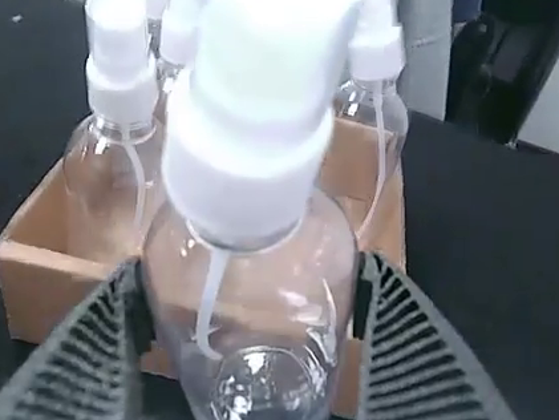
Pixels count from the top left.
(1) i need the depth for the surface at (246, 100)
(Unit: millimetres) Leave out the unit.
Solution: 76
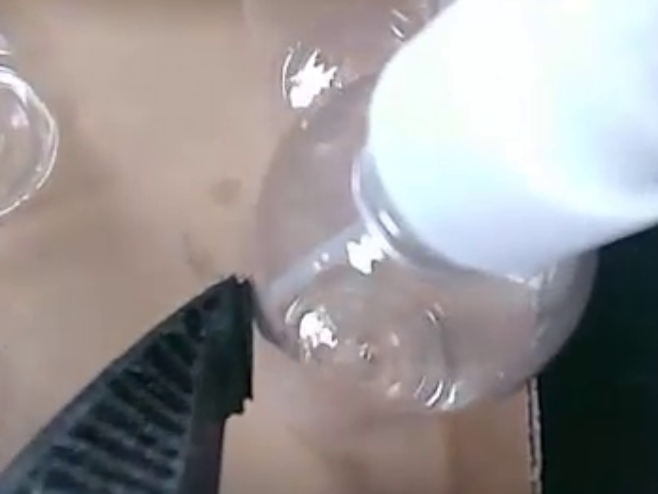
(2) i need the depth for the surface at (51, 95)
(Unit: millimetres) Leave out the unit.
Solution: 210
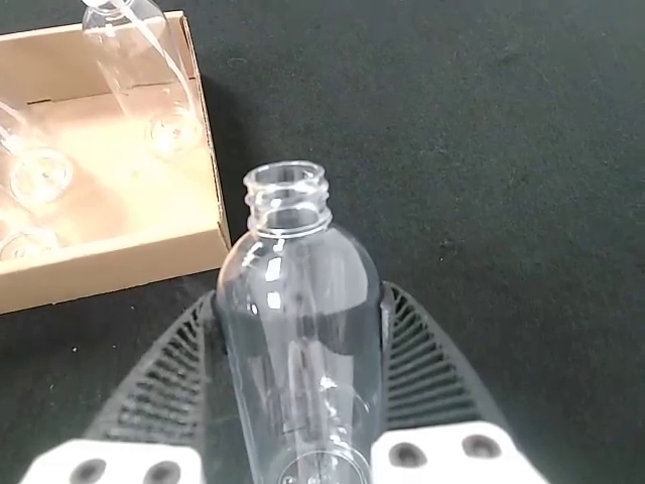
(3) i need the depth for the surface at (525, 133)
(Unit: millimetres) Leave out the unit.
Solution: 303
